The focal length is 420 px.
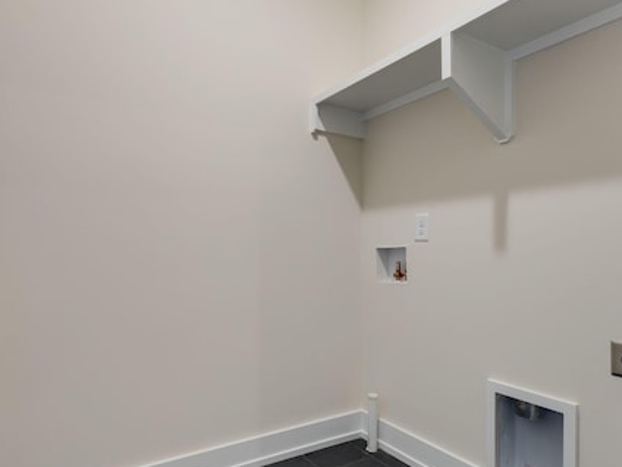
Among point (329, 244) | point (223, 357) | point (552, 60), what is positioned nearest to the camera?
point (552, 60)

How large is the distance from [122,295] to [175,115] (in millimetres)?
769

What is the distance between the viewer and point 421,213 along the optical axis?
196cm

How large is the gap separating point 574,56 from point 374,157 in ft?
3.21

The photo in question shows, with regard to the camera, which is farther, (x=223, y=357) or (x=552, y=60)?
(x=223, y=357)

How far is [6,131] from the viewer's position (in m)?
1.44

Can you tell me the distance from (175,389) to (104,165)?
0.94 m

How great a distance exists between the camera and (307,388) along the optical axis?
206 cm

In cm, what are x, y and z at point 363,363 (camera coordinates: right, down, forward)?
(28, 71, 225)

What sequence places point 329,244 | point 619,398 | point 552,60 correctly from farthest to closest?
point 329,244, point 552,60, point 619,398

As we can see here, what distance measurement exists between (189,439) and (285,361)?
1.79 ft

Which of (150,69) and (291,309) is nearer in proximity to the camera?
(150,69)

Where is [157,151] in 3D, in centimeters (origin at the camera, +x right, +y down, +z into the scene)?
(-62, -33, 171)

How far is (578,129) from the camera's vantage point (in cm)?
142

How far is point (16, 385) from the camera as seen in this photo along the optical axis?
55.2 inches

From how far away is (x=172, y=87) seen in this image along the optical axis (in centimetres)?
176

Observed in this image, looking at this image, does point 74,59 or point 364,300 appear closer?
point 74,59

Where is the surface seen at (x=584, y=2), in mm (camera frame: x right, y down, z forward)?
(820, -689, 1331)

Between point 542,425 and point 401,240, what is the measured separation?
3.13ft

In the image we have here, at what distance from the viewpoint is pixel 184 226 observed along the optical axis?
5.75 ft

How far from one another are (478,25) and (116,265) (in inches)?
60.9

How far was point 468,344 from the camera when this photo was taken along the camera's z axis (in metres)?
1.72

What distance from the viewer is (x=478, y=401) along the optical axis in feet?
5.46
